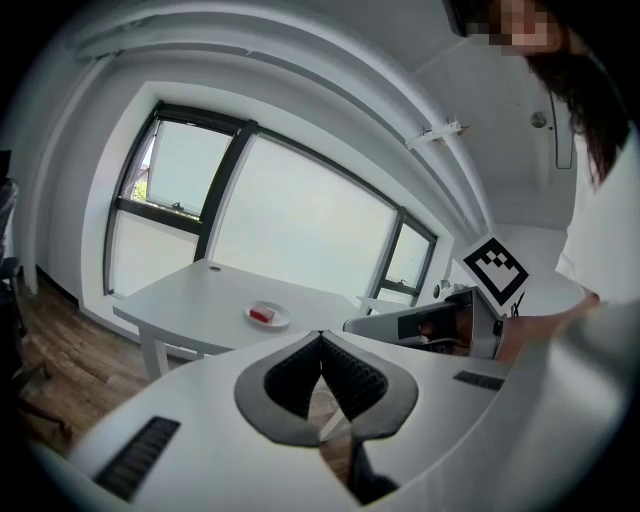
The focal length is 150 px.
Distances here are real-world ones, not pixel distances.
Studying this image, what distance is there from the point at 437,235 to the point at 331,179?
1739 millimetres

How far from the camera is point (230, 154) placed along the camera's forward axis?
85.7 cm

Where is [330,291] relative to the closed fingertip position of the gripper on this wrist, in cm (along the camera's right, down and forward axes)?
(9.3, 29.1, 131.6)

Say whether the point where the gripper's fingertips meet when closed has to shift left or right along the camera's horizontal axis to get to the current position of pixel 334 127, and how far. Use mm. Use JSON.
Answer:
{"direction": "right", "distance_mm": 91}

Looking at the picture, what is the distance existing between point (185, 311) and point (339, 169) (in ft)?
4.517

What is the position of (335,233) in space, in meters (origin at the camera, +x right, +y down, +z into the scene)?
(0.140, -0.202, 1.348)

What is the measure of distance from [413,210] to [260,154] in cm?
161.0

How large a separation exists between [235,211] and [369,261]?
1328 millimetres

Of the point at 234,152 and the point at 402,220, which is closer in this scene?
the point at 234,152

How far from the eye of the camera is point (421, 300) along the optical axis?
182.0 centimetres

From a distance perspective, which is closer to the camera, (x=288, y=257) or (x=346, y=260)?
(x=288, y=257)

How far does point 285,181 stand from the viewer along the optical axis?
111.7cm

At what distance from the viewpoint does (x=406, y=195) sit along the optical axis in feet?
4.131

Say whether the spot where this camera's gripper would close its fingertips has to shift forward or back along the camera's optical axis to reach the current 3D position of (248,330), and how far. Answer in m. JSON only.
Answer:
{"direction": "forward", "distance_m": 0.227}

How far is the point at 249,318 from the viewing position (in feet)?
1.269

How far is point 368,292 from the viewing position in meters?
1.606

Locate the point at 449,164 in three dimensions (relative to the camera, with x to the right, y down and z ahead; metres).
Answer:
(1.080, -0.763, 0.912)

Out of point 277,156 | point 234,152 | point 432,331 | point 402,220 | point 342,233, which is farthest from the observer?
point 402,220

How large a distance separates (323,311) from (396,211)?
57.60 inches

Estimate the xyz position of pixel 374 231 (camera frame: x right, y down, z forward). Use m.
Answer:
(0.568, -0.254, 1.511)

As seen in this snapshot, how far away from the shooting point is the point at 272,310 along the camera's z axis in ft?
1.586

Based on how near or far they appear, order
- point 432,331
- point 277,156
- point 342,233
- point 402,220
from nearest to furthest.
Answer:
point 432,331, point 277,156, point 342,233, point 402,220

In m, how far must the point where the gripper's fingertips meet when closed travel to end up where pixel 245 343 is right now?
0.286

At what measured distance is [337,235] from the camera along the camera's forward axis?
1.358 metres

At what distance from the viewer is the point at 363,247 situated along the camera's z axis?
1.489 m

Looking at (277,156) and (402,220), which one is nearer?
(277,156)

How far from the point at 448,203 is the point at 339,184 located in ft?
4.300
